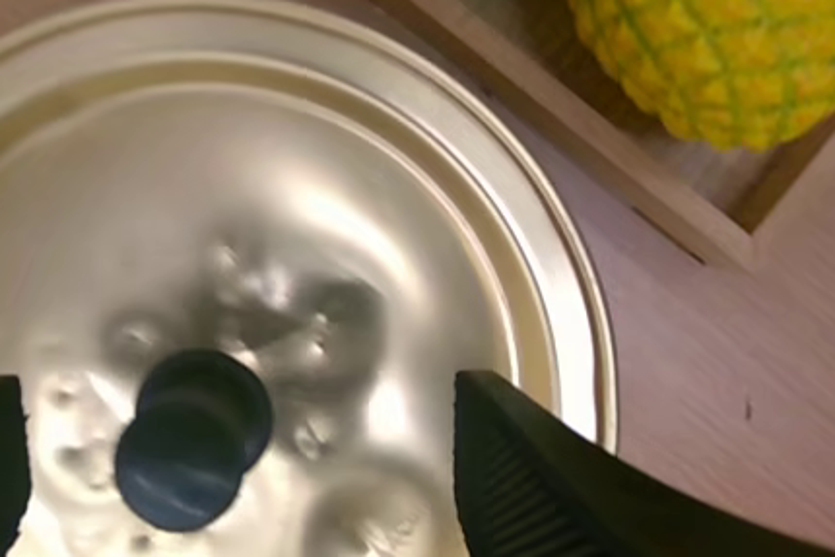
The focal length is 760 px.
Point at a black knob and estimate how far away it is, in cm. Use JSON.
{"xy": [191, 439], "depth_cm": 12.4}
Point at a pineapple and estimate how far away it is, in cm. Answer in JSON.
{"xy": [733, 2], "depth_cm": 16.0}
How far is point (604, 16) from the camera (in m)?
0.178
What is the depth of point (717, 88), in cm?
16.9
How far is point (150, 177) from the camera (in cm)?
15.3
